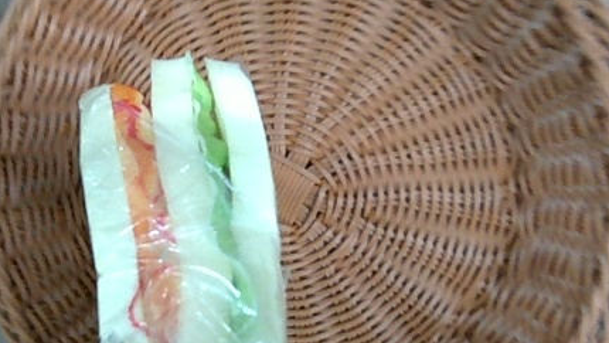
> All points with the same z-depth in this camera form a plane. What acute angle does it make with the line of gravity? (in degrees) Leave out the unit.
84
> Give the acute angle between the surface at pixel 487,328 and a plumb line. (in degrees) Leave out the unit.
32
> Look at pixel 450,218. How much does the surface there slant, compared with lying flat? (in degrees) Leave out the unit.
4
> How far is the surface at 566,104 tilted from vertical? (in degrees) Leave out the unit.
25
